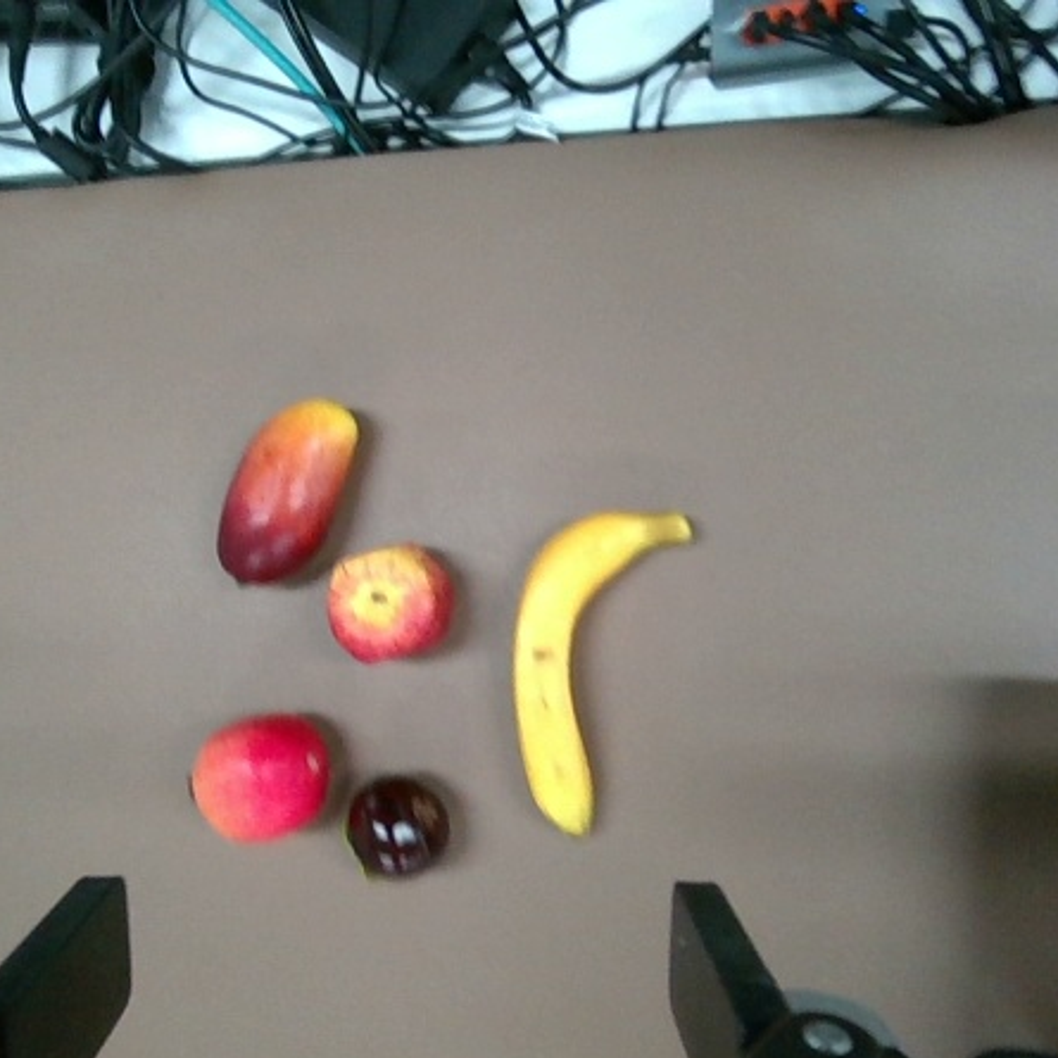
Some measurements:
Compared to the banana @ (595, 548), is the apple @ (393, 593) more to the left or to the right in this photo?
A) right B) left
B) left
Is the measured width of the apple @ (393, 593) below 10 centimetres?
A) No B) Yes
B) Yes
